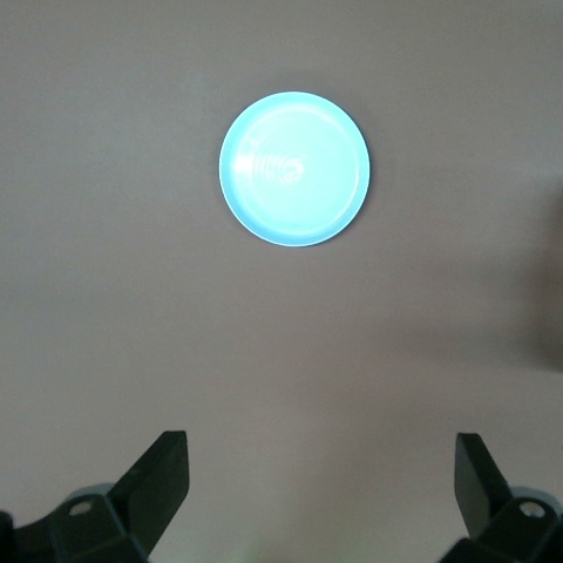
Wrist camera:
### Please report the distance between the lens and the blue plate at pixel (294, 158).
56.5 centimeters

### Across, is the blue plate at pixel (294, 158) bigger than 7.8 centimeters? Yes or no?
yes

